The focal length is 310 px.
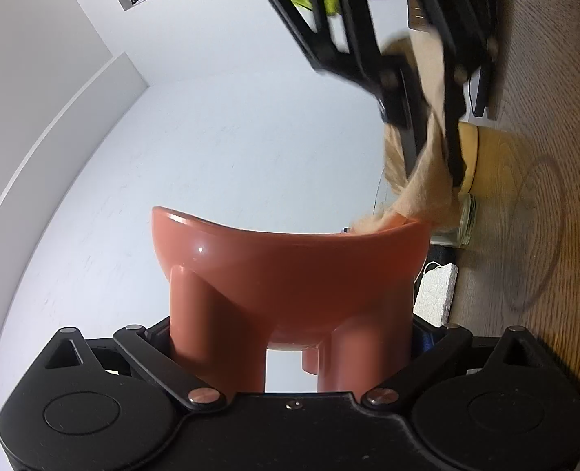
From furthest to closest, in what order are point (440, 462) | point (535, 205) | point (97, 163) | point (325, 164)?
1. point (97, 163)
2. point (325, 164)
3. point (535, 205)
4. point (440, 462)

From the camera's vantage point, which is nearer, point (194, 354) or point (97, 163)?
point (194, 354)

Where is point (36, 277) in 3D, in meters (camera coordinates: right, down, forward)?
(-1.269, 0.206, 1.136)

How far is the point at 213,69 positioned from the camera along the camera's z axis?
4.470ft

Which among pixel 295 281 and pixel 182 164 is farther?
pixel 182 164

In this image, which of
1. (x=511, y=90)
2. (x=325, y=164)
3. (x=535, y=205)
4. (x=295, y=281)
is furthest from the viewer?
(x=325, y=164)

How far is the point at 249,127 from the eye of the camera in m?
1.110

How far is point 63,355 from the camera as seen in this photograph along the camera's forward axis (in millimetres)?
75

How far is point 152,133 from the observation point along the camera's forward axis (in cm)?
131.4

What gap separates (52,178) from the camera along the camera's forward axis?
129.9 centimetres

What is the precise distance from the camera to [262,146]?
1042mm

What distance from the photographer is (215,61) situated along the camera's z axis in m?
1.312

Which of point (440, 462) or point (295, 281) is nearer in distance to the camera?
point (440, 462)

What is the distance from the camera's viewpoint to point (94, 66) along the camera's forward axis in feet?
4.641

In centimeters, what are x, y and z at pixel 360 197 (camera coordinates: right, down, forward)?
(19.6, -10.5, 83.3)

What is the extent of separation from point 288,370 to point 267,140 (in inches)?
29.90

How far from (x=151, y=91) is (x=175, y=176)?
863mm

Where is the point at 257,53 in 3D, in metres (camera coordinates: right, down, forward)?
(-0.151, -0.820, 1.202)

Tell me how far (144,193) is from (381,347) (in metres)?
1.207

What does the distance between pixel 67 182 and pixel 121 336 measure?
5.877ft

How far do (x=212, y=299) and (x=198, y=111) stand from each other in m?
1.390

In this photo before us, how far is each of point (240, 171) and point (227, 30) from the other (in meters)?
0.726

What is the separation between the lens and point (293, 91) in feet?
3.774
